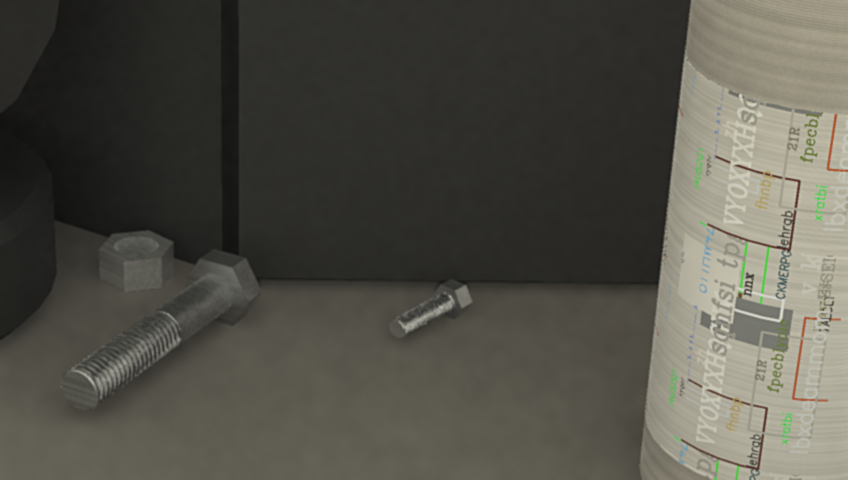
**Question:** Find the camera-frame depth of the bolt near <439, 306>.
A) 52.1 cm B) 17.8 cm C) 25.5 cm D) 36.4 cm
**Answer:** A

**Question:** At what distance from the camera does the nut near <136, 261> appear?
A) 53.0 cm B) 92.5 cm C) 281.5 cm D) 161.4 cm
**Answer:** A

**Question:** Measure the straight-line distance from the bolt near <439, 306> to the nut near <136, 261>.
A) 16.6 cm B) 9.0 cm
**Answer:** B

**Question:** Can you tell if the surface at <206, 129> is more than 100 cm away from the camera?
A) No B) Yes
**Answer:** A

